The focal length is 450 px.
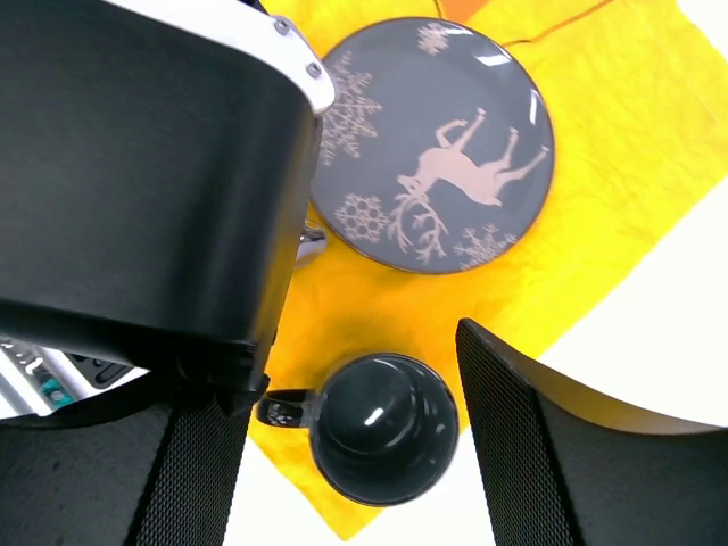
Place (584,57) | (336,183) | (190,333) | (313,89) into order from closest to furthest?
(190,333), (313,89), (336,183), (584,57)

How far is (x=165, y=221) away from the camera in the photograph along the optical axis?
59mm

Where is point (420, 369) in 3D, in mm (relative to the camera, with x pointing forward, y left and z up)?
(279, -34, -60)

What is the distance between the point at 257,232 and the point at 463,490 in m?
0.352

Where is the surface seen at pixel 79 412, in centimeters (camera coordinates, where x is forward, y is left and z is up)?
(7.1, 4.6, -2.2)

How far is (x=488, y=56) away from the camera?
375mm

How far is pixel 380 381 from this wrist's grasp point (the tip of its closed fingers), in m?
0.200

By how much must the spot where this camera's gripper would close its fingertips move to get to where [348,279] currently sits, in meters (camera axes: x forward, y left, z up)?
(0.204, 0.011, 0.013)

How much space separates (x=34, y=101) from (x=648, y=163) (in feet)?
1.508

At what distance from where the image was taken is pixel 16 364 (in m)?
0.319

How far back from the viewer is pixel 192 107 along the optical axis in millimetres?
60

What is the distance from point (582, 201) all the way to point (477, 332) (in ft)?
1.006

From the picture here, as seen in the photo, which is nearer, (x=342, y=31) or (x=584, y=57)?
(x=342, y=31)

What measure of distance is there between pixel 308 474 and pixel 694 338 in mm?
350

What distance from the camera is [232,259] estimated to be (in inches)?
2.39

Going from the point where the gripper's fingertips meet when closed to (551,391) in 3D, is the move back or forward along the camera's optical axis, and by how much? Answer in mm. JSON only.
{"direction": "back", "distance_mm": 64}

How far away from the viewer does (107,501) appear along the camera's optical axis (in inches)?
2.44

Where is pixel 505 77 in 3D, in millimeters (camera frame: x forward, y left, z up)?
(376, -119, 165)

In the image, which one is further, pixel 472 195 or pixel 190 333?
pixel 472 195

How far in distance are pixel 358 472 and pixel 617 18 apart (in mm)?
455

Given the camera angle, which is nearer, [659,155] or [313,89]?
[313,89]

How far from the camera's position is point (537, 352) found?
1.203 ft

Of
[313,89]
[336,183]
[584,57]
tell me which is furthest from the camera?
[584,57]

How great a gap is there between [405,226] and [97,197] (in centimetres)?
30.8

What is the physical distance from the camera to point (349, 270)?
353 millimetres

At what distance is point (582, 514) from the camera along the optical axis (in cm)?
6.5

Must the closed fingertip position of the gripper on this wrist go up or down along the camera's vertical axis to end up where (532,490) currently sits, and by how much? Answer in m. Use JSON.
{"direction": "down", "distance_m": 0.022}
